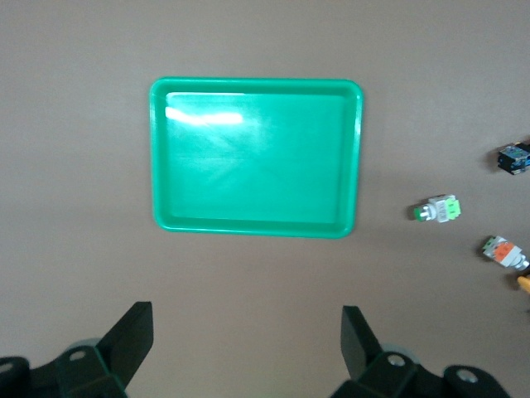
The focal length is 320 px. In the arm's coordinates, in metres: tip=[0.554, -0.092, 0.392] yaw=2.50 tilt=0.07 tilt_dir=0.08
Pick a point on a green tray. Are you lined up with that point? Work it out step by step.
Green tray: pixel (257, 155)
Going straight down, the gripper lands at: (274, 207)
Error right in the image ≈ -0.027 m
Error up in the image ≈ 0.090 m
Image right, in the arm's axes = (cos(yaw), sin(yaw)) = (cos(2.50), sin(2.50)) = (-0.801, 0.598)
Image up, in the arm's axes = (-sin(yaw), cos(yaw)) = (-0.598, -0.801)
Move = error right × image right + error up × image up = -0.027 × (-0.801, 0.598) + 0.090 × (-0.598, -0.801) = (-0.032, -0.088) m
Target = tip + move = (0.554, -0.092) + (-0.032, -0.088) = (0.522, -0.180) m
Distance to move = √((-0.032)² + (-0.088)²) = 0.094 m
Lined up (within 0.02 m)? 0.094 ≥ 0.02, so no
